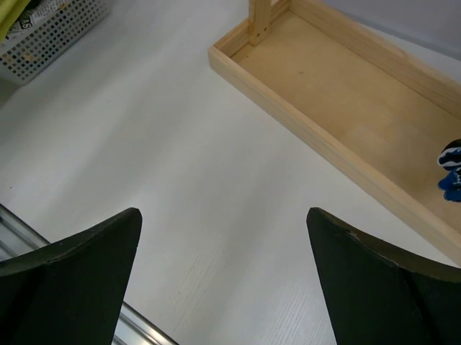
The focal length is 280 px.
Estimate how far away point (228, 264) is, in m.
0.45
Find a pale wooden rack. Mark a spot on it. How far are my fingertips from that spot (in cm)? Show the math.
Where the fingertips would meet: pixel (223, 213), depth ≈ 14.9 cm
Pale wooden rack: pixel (375, 111), depth ≈ 51.6 cm
Ahead = object depth - fingertip depth = 51.6 - 14.9 = 36.7 cm
Right of the fingertips ≈ 27.1 cm
Down from the fingertips ≈ -13.8 cm
Distance = sqrt(ahead^2 + right^2 + down^2) = sqrt(36.7^2 + 27.1^2 + (-13.8)^2) = 47.7 cm
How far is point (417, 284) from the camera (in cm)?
6.4
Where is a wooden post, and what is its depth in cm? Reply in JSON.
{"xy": [260, 30], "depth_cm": 56.3}
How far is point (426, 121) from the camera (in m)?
0.50
